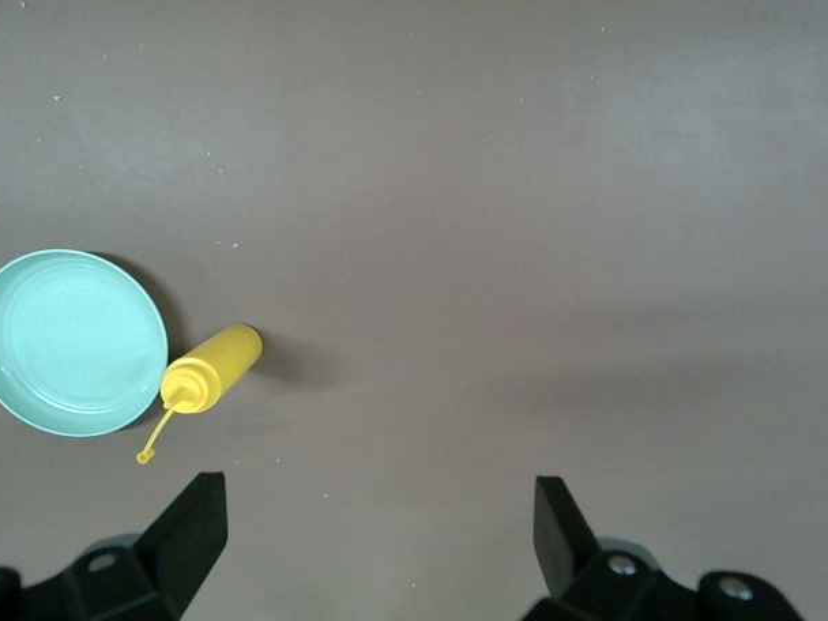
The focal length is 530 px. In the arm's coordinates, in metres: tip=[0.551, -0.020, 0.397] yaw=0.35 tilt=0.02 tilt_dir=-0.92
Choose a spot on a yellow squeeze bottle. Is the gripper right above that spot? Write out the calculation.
Yellow squeeze bottle: at (200, 376)
Where the gripper would land: (403, 302)
Gap right in the image ≈ -0.159 m
Gap up in the image ≈ -0.037 m
Image right, in the arm's axes = (cos(yaw), sin(yaw)) = (cos(0.35), sin(0.35)) = (0.939, 0.343)
Image up, in the arm's axes = (-sin(yaw), cos(yaw)) = (-0.343, 0.939)
Move = gap right × image right + gap up × image up = -0.159 × (0.939, 0.343) + (-0.037) × (-0.343, 0.939) = (-0.137, -0.089) m
Target = tip + move = (0.551, -0.020) + (-0.137, -0.089) = (0.414, -0.109) m
Length of the move = √((-0.137)² + (-0.089)²) = 0.163 m
Lined up (within 0.02 m)? 0.163 ≥ 0.02, so no
